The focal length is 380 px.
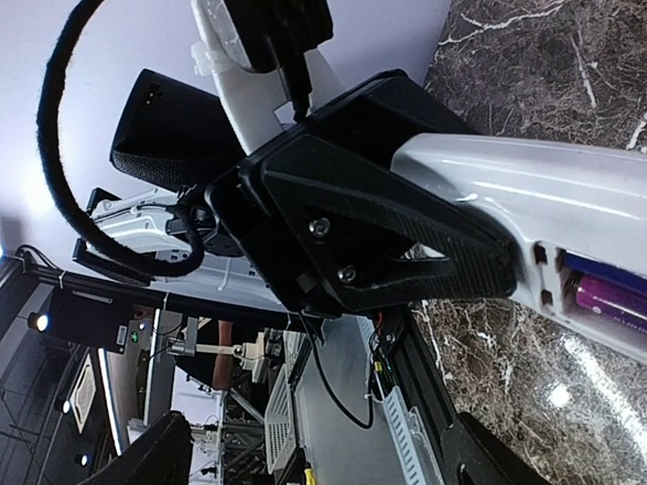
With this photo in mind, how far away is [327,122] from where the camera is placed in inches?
4.99

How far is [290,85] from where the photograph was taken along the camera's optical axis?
130 millimetres

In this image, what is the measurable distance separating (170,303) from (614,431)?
0.797m

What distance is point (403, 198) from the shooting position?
91 millimetres

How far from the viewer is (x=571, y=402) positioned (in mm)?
226

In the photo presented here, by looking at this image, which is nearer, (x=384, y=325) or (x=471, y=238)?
(x=471, y=238)

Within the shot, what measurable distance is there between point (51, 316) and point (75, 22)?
978 mm

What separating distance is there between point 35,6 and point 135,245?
1.771ft

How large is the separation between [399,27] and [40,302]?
4359mm

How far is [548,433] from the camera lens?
23.6 cm

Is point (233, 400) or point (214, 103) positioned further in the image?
point (233, 400)

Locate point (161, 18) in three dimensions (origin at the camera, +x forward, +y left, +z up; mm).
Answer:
(511, 267, 372)

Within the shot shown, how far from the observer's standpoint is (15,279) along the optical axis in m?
0.632

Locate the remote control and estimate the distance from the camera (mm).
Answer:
[549, 193], 62 mm

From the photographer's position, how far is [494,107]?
0.386 m

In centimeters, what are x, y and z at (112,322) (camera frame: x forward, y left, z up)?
(87.0, 55.1, -20.9)

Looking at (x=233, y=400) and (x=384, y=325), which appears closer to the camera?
(x=384, y=325)

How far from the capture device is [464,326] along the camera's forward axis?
0.379 meters
